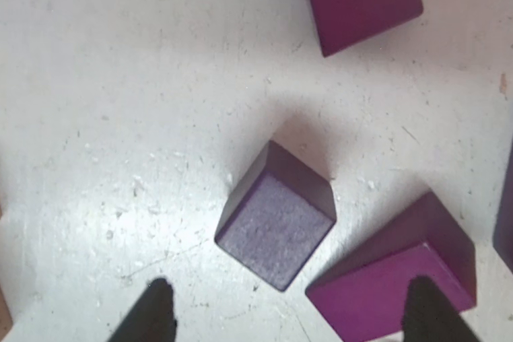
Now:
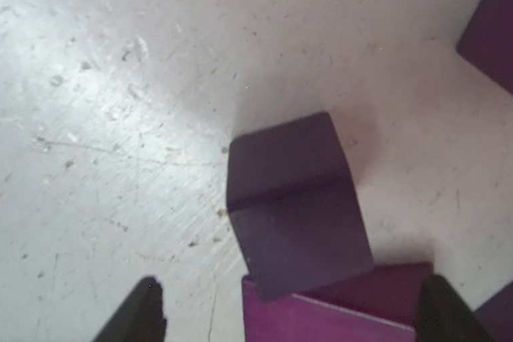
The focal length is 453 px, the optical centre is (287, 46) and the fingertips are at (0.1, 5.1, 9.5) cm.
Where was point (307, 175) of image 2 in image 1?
[247, 190]
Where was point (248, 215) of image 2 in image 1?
[228, 238]
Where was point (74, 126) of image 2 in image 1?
[135, 256]
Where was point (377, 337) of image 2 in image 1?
[404, 270]
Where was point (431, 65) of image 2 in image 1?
[312, 62]
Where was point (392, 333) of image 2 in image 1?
[412, 258]
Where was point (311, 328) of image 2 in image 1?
[365, 296]
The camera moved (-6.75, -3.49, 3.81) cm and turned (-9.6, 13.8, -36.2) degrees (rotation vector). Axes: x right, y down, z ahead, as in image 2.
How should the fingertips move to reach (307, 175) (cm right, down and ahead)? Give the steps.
In image 1: (247, 190)
Lens distortion: small
Without the rotation = (247, 190) rotated by (9.6, -13.8, 36.2) degrees = (84, 34)
Disparity in x = 84 − 307 = -223 px
Pixels from centre = 84 − 287 = -203 px
Depth = (focal length × move right − pixels from centre × move ahead) ÷ disparity = (453 × (-6.75) − (-203) × 3.81) ÷ (-223) = (-3057.75 − (-773.43)) ÷ (-223) = -2284.32 ÷ (-223) = 10.2 cm
Right of the camera ≈ 0.4 cm
Down from the camera ≈ 2.7 cm
Offset = (right, down, depth) − fingertips = (0.4, 2.7, 10.2) − (0.1, 5.1, 9.5) = (0.3, -2.4, 0.7) cm
Between the fingers? no
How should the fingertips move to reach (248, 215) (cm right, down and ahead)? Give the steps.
In image 1: (228, 238)
Lens distortion: small
Without the rotation = (228, 238) rotated by (9.6, -13.8, 36.2) degrees = (37, 63)
Disparity in x = 37 − 248 = -211 px
Pixels from centre = 37 − 287 = -250 px
Depth = (focal length × move right − pixels from centre × move ahead) ÷ disparity = (453 × (-6.75) − (-250) × 3.81) ÷ (-211) = (-3057.75 − (-952.5)) ÷ (-211) = -2105.25 ÷ (-211) = 10.0 cm
Right of the camera ≈ -0.9 cm
Down from the camera ≈ 3.5 cm
Offset = (right, down, depth) − fingertips = (-0.9, 3.5, 10.0) − (0.1, 5.1, 9.5) = (-1.0, -1.6, 0.5) cm
Between the fingers? maybe
